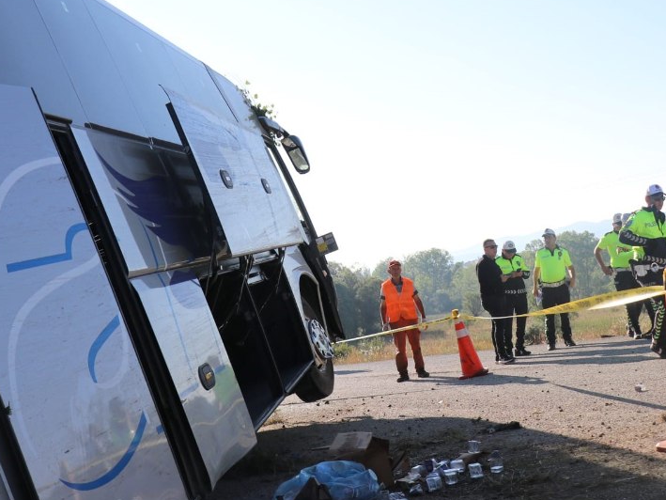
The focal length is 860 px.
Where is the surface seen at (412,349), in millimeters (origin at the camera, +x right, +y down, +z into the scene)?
(1146, 1431, 12494)

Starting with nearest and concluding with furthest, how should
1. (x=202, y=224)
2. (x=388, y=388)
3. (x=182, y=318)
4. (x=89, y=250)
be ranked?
(x=89, y=250) < (x=182, y=318) < (x=202, y=224) < (x=388, y=388)

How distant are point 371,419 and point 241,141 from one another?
3.28 m

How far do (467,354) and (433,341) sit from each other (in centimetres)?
2267

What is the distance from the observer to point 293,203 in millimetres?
7799

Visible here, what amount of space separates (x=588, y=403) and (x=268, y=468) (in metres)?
3.06

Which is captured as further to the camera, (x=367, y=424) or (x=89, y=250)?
(x=367, y=424)

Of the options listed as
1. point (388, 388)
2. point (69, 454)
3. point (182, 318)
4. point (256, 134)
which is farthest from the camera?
point (388, 388)

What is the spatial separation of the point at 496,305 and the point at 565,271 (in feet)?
5.68

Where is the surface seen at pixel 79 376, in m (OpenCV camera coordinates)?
(-0.92, 0.46, 3.06)

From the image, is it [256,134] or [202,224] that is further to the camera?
[256,134]

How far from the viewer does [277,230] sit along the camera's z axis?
21.4 ft

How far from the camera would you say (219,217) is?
492cm

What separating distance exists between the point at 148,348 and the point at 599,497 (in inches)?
97.4

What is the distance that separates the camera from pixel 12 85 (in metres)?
3.54

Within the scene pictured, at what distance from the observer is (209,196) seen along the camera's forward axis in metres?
4.85

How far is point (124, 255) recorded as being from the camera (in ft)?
13.0

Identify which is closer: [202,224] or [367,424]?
[202,224]

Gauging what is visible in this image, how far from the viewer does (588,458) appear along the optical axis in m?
5.45

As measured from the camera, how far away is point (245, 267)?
19.0 ft

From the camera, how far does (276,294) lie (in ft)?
22.3

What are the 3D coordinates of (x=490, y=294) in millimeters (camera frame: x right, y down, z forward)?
(2499, 712, 13856)

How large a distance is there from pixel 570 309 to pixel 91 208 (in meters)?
4.94
